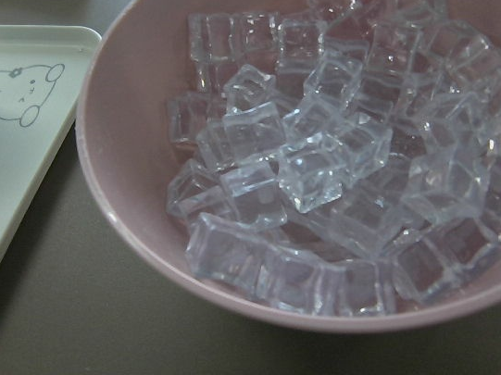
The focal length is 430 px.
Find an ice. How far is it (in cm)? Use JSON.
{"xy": [251, 189], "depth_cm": 18.2}
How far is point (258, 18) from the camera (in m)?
0.23
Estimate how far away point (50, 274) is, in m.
0.23
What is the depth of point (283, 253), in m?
0.16
